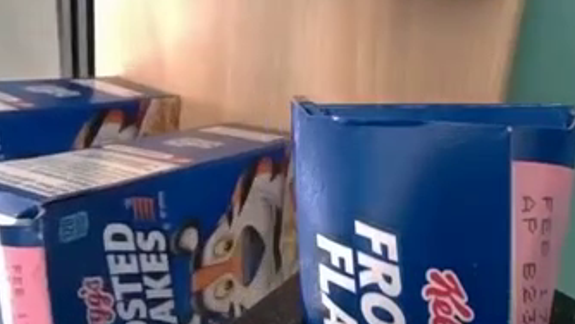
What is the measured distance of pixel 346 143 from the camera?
7.0 cm

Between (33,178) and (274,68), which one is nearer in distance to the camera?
(33,178)

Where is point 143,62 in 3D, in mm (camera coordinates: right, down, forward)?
(-64, -45, 269)

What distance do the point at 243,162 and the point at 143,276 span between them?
0.164 ft

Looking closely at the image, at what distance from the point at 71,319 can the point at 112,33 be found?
17.2cm

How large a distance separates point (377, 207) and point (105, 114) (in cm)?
18.2

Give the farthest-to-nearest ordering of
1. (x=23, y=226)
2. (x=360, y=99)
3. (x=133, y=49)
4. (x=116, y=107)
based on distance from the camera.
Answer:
(x=133, y=49) > (x=116, y=107) > (x=360, y=99) > (x=23, y=226)

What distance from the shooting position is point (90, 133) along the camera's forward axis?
0.736 ft

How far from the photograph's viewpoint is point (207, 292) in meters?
0.177

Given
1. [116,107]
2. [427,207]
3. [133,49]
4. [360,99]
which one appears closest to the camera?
[427,207]

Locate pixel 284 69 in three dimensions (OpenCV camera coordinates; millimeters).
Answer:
(0, -37, 229)

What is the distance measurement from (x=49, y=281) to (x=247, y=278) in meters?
0.075

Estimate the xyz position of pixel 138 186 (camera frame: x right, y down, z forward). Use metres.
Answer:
(-0.038, 0.007, 0.150)

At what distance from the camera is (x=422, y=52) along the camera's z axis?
19.6 cm

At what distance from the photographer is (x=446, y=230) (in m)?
0.065

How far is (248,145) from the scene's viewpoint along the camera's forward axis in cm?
19.6

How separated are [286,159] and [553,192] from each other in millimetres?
145

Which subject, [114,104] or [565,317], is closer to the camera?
[565,317]

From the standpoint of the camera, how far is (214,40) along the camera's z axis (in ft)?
0.803

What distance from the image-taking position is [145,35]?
0.265m

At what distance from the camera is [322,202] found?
0.073 metres

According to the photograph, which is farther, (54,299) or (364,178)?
(54,299)
